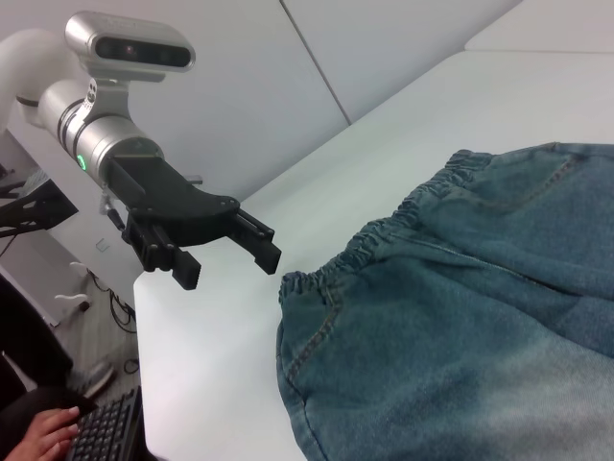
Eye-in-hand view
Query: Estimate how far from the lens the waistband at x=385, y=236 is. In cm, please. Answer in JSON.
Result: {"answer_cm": 51.8}
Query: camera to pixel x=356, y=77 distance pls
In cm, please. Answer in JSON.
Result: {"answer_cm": 86.0}
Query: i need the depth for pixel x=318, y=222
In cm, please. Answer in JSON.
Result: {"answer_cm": 66.5}
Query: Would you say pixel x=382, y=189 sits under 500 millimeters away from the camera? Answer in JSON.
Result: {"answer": false}
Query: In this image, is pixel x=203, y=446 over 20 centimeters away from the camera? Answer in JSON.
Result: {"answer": true}
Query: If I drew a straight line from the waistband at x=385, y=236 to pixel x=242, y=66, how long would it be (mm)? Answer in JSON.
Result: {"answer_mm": 397}
